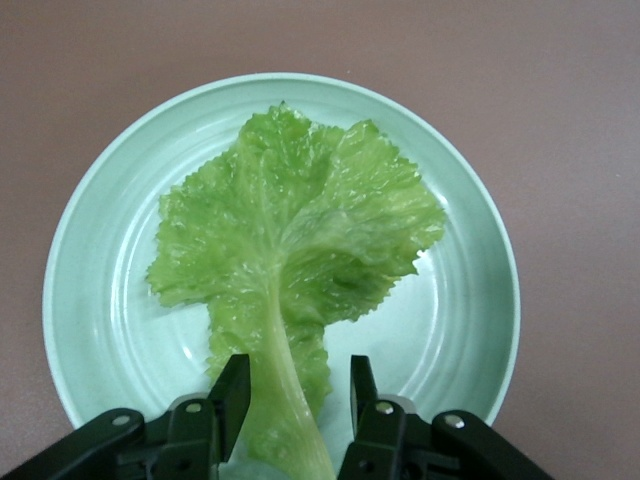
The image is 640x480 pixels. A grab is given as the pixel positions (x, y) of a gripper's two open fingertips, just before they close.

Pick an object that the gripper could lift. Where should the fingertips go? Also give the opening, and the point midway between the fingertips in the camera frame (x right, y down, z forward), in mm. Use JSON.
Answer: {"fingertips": [[109, 139], [189, 210]], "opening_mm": 60, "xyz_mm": [-82, -33, 180]}

